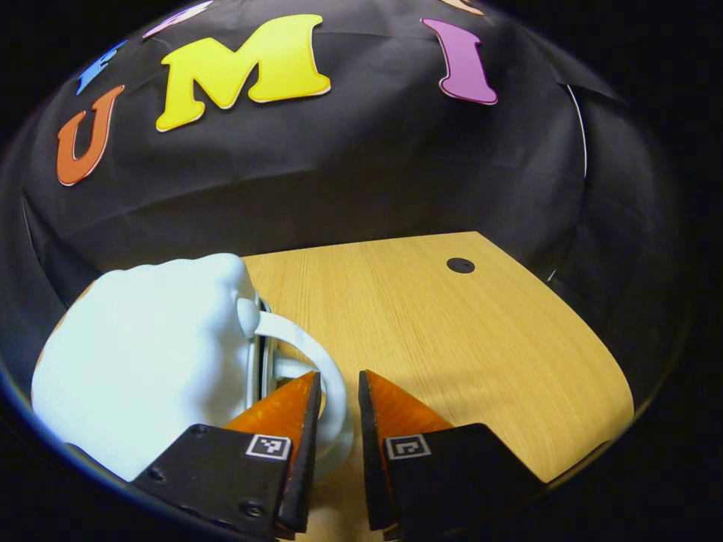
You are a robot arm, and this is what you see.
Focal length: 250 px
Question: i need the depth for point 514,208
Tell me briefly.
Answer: Looks like 47.9 cm.

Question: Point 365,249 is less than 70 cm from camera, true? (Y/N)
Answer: Y.

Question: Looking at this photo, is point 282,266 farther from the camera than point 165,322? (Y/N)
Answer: Y.

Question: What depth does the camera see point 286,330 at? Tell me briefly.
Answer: Approximately 15.0 cm.

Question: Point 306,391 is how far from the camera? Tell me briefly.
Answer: Roughly 11.4 cm.

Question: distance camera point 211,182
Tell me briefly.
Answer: About 34.3 cm.

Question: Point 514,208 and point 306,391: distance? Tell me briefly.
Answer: Straight line: 59.8 cm.

